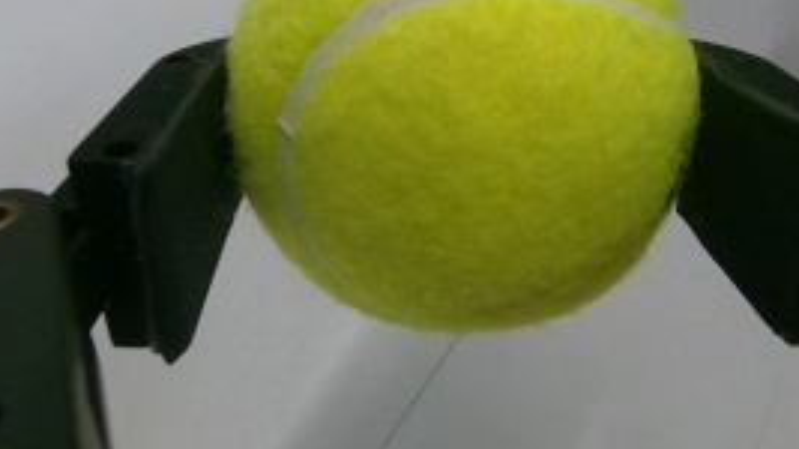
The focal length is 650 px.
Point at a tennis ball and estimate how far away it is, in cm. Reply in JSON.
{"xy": [462, 91], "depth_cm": 7.7}
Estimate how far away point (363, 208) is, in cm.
8.3
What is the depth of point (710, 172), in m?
0.099
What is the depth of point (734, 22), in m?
0.316
